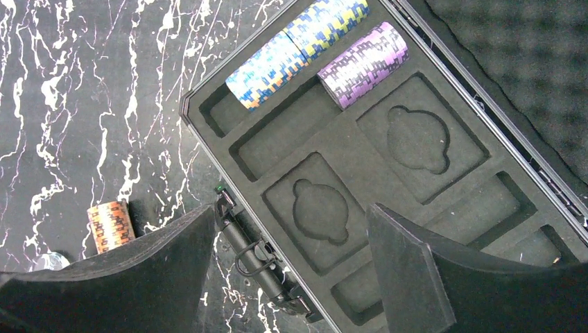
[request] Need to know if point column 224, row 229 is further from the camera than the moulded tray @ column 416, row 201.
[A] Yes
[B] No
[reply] A
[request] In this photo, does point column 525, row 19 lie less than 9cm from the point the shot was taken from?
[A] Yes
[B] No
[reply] B
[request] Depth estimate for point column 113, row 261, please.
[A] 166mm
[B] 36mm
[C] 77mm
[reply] C
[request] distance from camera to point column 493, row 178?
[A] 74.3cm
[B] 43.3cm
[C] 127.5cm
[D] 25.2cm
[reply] D
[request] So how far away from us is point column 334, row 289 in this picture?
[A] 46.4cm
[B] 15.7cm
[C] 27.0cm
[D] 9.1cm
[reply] C
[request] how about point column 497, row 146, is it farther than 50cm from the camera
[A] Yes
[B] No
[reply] B
